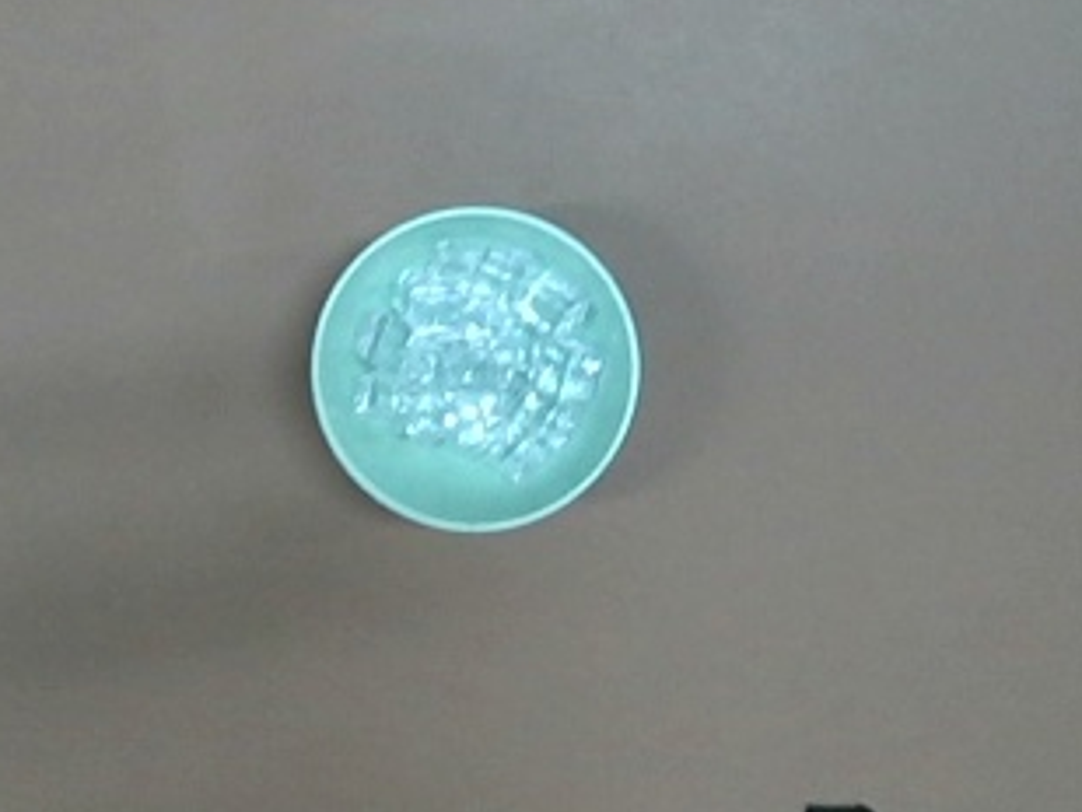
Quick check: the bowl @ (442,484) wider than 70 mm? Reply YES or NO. YES
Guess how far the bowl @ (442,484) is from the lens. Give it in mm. roughly 591 mm
